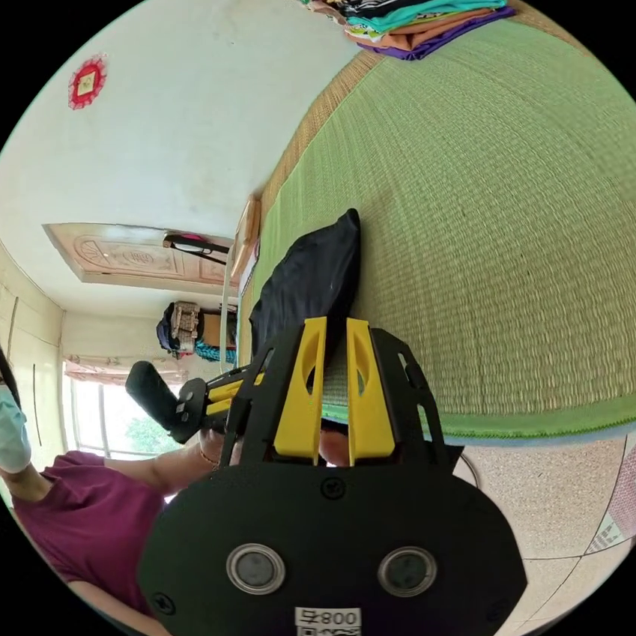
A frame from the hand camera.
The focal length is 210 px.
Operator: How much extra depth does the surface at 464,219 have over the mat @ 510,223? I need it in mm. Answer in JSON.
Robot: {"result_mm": 45}
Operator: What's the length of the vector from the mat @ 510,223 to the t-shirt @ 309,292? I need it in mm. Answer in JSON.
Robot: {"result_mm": 378}
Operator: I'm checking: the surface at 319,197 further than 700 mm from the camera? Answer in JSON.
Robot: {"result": false}
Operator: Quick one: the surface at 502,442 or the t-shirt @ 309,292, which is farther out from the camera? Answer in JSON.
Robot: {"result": "t-shirt @ 309,292"}
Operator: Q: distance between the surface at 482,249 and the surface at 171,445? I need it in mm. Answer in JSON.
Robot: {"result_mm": 4279}
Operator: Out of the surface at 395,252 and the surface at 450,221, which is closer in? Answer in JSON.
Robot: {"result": "surface at 450,221"}
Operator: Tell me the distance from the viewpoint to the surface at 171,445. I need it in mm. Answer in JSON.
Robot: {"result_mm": 2685}
